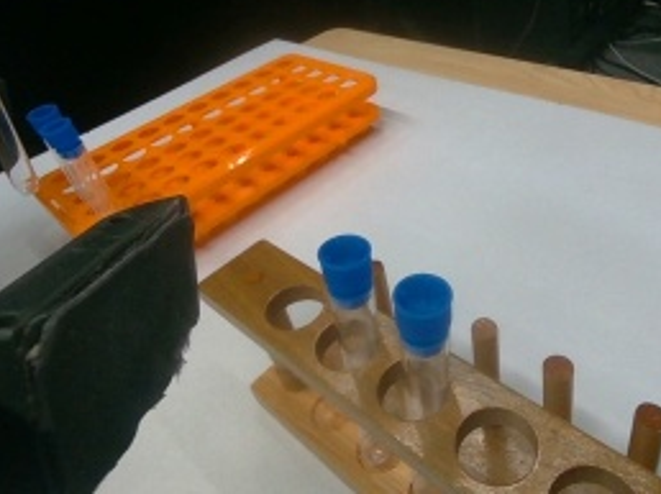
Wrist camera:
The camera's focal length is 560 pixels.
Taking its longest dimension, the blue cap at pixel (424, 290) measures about 2.1 centimeters.
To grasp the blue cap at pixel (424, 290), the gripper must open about 1.4 centimeters.
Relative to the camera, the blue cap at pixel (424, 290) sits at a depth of 15.3 centimeters.
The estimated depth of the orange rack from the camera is 40.0 centimeters.
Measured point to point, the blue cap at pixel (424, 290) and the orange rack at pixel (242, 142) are 28.2 centimeters apart.
